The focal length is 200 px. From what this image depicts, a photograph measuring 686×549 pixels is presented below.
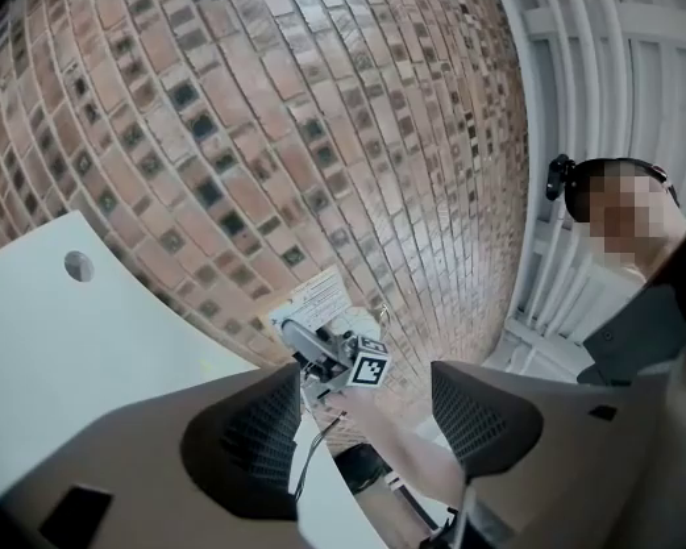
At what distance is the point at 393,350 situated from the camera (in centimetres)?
87.8

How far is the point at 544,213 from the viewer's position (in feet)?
4.101

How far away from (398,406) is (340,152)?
165.4 centimetres

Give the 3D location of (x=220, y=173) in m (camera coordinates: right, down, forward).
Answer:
(-0.238, -0.188, 0.328)

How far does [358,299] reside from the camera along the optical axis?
0.627 m

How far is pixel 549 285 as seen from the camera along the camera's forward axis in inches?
49.30

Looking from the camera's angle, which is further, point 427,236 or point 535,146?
point 535,146

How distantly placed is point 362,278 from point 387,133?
1.330 ft

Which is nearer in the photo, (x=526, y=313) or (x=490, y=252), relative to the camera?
(x=490, y=252)

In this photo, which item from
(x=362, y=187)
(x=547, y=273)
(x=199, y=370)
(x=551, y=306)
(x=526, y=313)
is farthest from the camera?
(x=526, y=313)

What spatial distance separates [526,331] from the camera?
1724mm

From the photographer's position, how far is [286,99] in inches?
12.02

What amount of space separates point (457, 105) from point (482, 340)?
80.18 inches

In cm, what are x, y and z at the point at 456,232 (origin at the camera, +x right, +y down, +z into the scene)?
(44.7, -16.6, 69.9)

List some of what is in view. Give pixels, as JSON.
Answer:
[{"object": "card", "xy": [310, 300]}]

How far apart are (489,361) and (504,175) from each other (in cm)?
280.9

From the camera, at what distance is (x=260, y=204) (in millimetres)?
387

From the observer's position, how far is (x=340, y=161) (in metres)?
0.409
